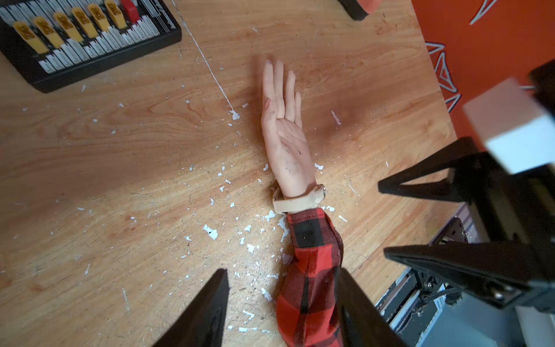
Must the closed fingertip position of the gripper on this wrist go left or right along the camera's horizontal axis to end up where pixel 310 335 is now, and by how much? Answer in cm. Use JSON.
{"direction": "right", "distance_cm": 3.2}

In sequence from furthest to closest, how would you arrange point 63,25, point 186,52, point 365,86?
1. point 365,86
2. point 186,52
3. point 63,25

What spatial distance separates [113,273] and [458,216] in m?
0.655

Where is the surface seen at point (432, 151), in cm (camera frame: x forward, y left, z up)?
(45.2, -35.1, 3.6)

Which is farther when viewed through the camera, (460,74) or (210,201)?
(460,74)

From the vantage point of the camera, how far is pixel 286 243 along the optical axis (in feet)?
0.878

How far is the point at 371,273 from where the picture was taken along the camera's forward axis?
328 millimetres

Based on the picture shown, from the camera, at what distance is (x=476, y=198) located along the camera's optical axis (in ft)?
0.565

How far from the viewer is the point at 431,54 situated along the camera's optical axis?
571 millimetres

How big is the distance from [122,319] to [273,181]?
0.666 feet

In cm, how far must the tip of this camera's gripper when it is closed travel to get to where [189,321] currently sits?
4.3

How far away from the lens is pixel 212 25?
10.15 inches

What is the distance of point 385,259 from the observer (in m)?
0.345

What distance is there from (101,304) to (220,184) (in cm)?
14.9

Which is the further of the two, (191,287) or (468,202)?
(191,287)

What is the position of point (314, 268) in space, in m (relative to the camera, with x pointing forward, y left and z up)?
(0.227, -0.039, -0.110)

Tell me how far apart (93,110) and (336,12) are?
0.406 meters

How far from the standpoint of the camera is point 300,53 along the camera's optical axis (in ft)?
1.041

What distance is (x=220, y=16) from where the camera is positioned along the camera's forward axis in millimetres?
265

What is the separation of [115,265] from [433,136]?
2.007 ft

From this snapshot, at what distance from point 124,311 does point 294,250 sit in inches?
7.22

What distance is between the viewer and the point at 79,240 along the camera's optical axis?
17.9cm

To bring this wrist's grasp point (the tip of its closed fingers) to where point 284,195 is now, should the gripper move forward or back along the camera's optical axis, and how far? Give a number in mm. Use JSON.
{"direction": "forward", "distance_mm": 154}

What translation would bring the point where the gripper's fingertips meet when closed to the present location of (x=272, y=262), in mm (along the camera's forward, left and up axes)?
(161, 11, -67)

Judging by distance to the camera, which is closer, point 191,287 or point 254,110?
point 191,287

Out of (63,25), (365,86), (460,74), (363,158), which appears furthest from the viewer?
(460,74)

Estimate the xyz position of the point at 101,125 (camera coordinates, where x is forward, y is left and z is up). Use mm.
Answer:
(196, 181, 40)
